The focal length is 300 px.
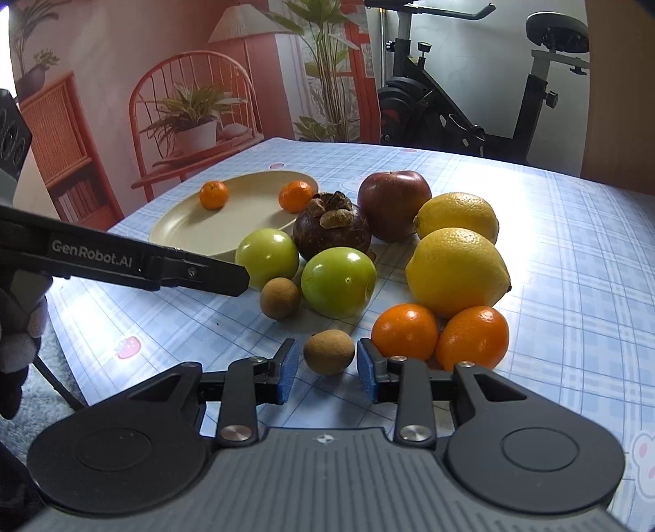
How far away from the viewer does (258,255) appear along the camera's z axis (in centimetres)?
20.4

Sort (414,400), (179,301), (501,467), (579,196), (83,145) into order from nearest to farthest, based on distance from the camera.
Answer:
(501,467) → (414,400) → (179,301) → (579,196) → (83,145)

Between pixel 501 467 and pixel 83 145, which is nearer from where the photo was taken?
pixel 501 467

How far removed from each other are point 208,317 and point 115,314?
11.0 centimetres

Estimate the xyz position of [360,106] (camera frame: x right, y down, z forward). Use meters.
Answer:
(0.138, -0.632, 1.033)

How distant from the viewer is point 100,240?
0.092m

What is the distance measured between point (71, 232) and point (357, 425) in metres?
0.149

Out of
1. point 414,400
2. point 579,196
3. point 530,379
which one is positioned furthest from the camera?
point 579,196

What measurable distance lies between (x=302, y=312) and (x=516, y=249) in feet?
0.608

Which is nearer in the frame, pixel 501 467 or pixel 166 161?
pixel 501 467

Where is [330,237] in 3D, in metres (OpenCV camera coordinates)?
(0.005, -0.025, 0.207)

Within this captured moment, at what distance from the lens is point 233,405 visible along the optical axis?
68 millimetres

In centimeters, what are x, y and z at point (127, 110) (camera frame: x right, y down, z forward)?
(-56.0, -47.0, 65.7)

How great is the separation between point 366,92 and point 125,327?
1127mm

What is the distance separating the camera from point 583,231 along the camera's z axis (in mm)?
228

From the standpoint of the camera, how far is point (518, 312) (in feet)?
0.569

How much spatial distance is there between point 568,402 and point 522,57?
1230 mm

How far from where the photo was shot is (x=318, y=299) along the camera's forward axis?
0.592 feet

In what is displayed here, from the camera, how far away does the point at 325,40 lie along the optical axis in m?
0.840

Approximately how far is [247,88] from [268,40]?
181mm

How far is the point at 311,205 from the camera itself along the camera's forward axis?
0.212 meters

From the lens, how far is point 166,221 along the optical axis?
0.314 metres

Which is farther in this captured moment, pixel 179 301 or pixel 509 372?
pixel 179 301
